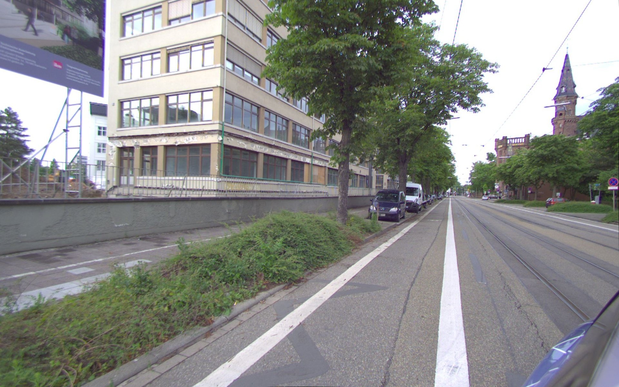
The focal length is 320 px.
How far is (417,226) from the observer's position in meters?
14.7

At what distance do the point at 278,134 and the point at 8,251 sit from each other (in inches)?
1224

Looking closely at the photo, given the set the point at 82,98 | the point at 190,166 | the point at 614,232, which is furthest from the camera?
the point at 190,166

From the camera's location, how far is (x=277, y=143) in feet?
107

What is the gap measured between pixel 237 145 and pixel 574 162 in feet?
153

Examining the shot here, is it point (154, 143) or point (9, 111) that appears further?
point (9, 111)

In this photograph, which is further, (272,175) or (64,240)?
(272,175)

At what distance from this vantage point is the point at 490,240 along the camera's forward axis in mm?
10222

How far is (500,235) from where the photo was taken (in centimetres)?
1167

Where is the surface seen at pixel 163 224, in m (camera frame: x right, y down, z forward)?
(-3.98, 0.93, 8.97)

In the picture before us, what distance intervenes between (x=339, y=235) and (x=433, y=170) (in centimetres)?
4290

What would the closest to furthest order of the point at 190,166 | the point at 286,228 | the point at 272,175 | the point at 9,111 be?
the point at 286,228
the point at 190,166
the point at 272,175
the point at 9,111

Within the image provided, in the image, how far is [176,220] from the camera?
9395 mm

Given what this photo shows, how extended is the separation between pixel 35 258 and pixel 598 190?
195 ft

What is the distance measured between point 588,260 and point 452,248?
2.93m

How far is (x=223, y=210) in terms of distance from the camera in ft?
37.3

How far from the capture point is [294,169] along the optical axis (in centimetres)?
4159

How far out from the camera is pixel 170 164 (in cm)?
2786

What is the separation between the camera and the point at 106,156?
2990 cm

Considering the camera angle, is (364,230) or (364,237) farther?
(364,230)

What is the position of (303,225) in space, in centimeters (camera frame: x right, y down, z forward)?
(-4, 73, 682)

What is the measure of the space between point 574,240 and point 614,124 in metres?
21.1

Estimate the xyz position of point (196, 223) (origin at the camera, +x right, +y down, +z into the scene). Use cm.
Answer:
(-345, 104, 1014)
